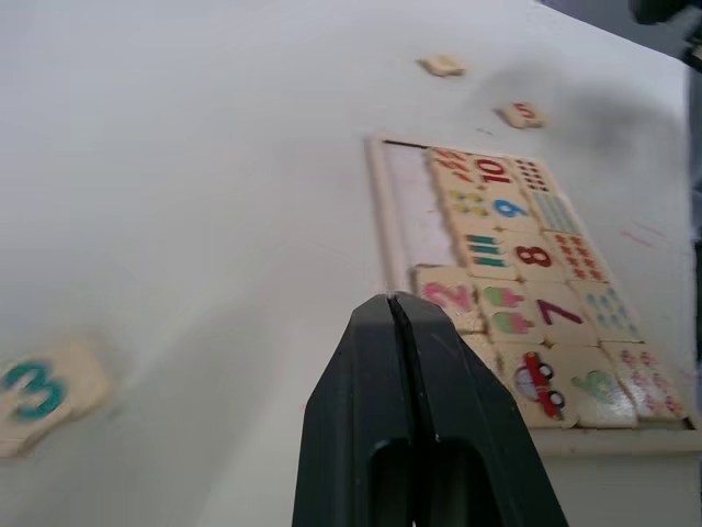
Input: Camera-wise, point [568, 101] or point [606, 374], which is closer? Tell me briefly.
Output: Point [606, 374] is the nearer one.
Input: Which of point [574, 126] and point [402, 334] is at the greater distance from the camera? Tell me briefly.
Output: I think point [574, 126].
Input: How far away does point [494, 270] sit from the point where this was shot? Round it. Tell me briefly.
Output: Approximately 21 centimetres.
